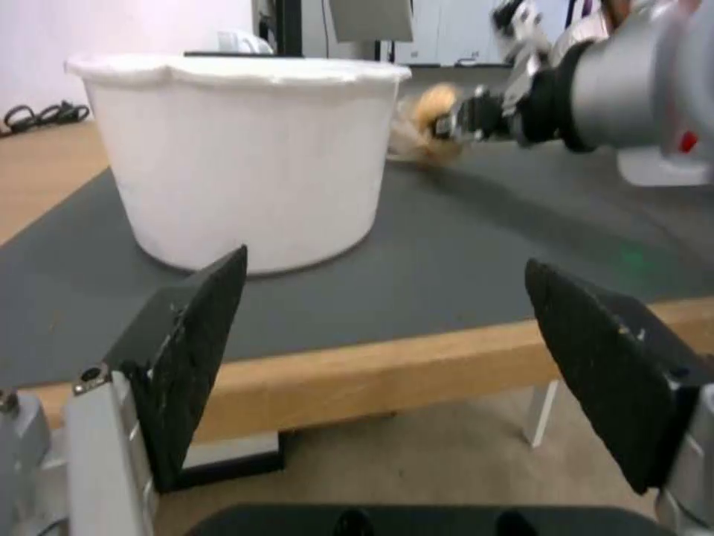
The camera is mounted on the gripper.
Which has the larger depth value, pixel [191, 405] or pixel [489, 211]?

pixel [489, 211]

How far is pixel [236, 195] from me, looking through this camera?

about 0.209 meters

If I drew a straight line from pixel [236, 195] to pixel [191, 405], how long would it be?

about 0.133 meters

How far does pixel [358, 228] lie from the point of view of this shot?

about 0.269 meters

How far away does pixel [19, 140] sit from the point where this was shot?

about 0.524 meters

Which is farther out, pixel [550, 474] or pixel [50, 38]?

pixel [550, 474]

